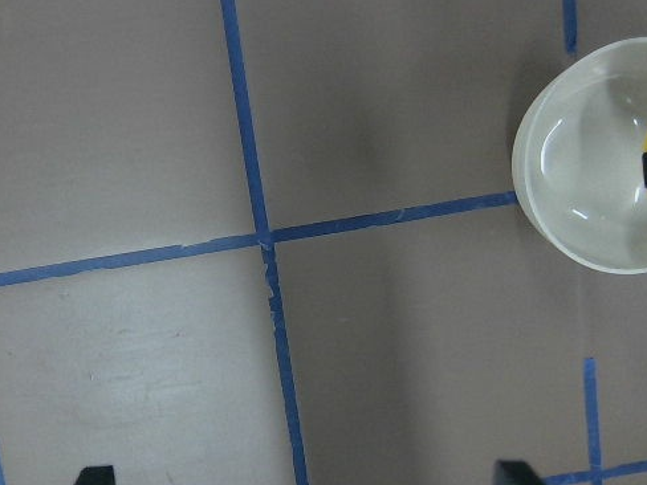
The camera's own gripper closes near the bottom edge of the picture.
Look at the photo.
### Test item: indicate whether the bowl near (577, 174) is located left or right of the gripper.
Right

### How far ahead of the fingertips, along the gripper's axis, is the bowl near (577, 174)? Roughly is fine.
About 31 cm

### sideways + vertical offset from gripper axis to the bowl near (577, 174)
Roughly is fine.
Right by 23 cm, up by 8 cm

